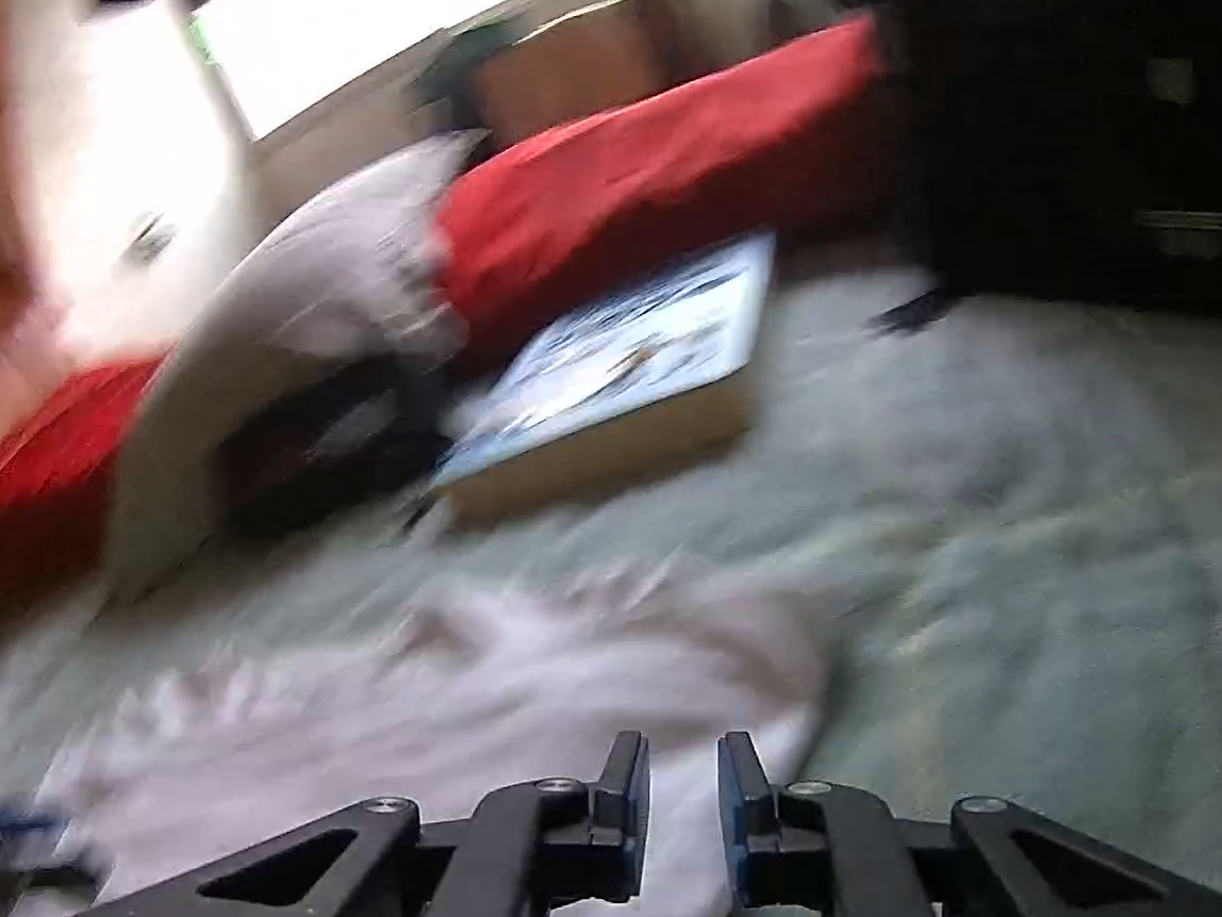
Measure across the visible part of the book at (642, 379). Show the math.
Actual size: about 19.2 cm
Endpoints: (434, 475), (758, 327)
Size in the image = sqrt((758 - 434)^2 + (475 - 327)^2) = 356 px
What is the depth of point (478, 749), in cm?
22.3
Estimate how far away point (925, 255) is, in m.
0.417
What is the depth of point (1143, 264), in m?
0.311
